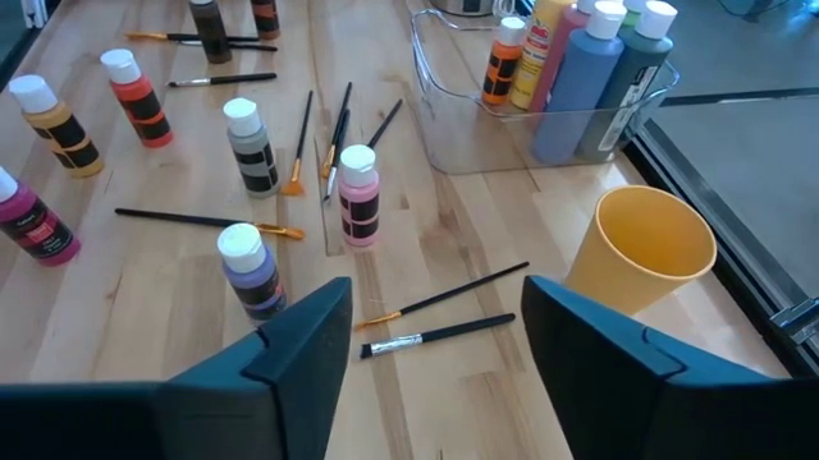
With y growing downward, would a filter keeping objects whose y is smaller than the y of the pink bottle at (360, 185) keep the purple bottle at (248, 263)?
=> no
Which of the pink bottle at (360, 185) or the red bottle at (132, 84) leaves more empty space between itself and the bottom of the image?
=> the red bottle
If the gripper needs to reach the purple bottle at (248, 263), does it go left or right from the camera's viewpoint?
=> left
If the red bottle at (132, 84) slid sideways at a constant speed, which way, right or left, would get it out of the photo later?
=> right
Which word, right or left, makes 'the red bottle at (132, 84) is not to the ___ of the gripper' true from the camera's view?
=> right
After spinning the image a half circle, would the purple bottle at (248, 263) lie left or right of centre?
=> right
